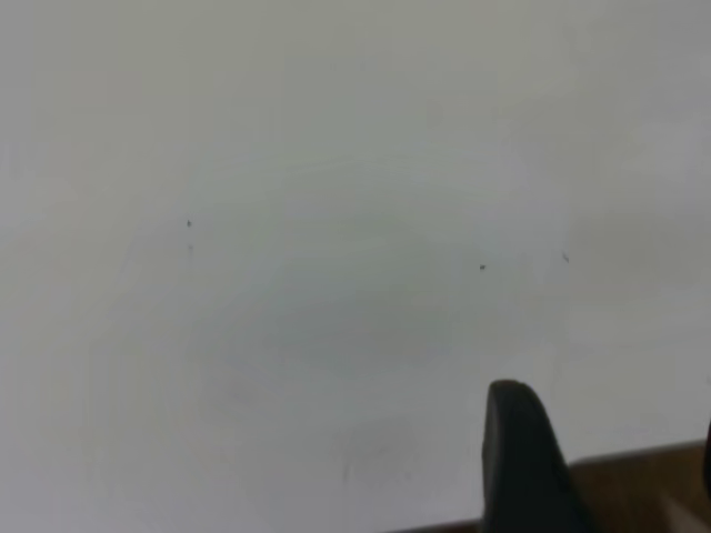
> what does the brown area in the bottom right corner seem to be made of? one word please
wood
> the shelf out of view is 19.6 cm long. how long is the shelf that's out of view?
the shelf is 19.6 cm long.
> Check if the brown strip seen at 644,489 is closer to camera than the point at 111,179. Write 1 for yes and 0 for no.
1
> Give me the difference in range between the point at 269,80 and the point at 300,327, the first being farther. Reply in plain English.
The gap is 3.5 inches.
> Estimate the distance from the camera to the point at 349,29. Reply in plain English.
Maybe 22.2 inches.
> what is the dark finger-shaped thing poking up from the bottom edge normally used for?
it's normally used for gripping and holding things.
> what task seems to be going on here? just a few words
unclear, maybe moving over a pale surface
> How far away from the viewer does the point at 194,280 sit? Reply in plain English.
18.7 inches.
